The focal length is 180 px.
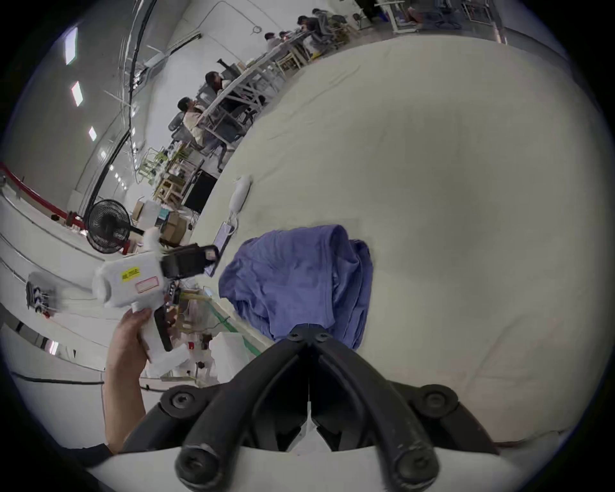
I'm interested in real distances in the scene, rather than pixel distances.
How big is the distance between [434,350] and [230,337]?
3.359ft

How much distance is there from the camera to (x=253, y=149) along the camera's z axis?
642 mm

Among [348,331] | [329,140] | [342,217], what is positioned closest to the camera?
[348,331]

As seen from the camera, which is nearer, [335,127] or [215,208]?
[335,127]

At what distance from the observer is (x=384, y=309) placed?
210 mm

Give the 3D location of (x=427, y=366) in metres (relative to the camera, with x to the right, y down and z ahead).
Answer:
(0.140, 0.141, 0.152)

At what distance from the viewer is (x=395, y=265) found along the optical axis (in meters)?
0.22

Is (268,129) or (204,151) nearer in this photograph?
(268,129)

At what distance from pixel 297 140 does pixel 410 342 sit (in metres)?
0.53

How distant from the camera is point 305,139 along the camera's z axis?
44.6 cm

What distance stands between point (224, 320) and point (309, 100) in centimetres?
137.0

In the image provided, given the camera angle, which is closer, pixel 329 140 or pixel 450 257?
pixel 450 257

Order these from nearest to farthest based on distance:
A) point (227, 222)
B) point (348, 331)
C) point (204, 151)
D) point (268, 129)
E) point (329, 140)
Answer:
point (348, 331), point (329, 140), point (227, 222), point (268, 129), point (204, 151)

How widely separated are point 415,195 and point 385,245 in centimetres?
9.0

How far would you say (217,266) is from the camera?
1.590ft

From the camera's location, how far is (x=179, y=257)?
0.745ft

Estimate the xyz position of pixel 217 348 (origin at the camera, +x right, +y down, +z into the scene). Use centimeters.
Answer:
(-50.1, 56.9, 83.2)

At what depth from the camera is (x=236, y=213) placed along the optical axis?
0.51 metres

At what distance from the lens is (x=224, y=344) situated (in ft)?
2.71

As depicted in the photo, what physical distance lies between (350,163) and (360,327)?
28.7 centimetres

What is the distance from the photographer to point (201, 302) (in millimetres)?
1457

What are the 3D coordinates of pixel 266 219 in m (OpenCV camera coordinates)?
(-0.097, -0.064, 0.417)

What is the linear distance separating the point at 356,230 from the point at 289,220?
5.87 inches
